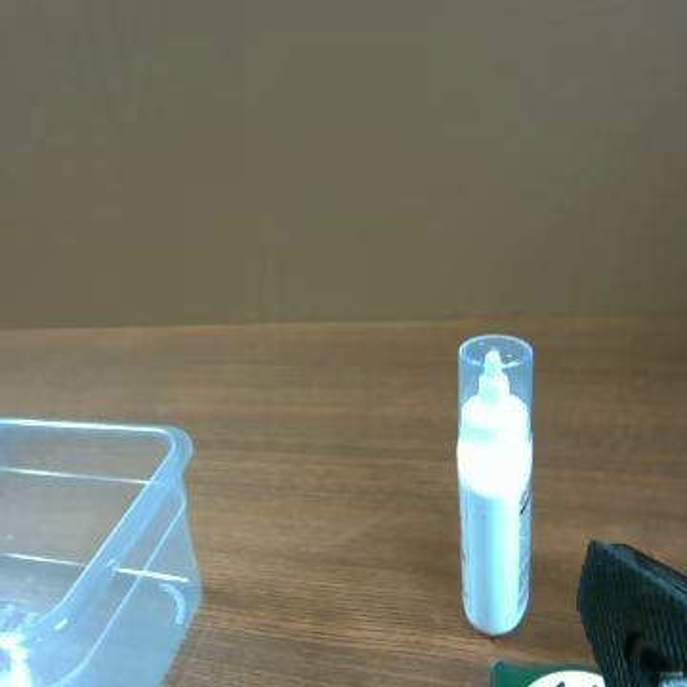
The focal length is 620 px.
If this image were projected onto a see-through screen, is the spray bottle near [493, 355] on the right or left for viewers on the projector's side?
Right
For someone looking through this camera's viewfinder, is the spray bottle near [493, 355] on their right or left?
Right
